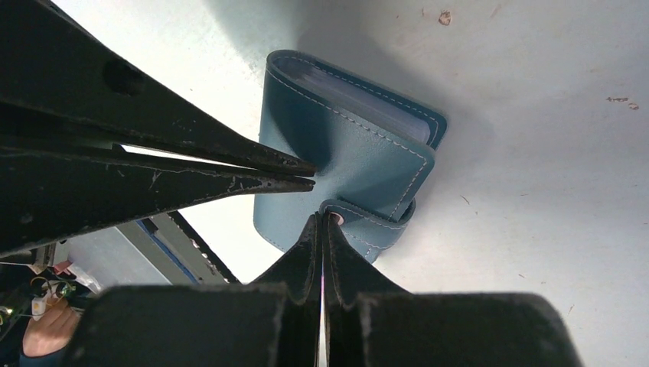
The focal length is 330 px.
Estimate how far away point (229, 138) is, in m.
0.098
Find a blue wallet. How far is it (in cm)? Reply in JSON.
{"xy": [339, 122], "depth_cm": 12.0}
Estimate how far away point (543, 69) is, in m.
0.101
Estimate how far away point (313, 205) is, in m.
0.152
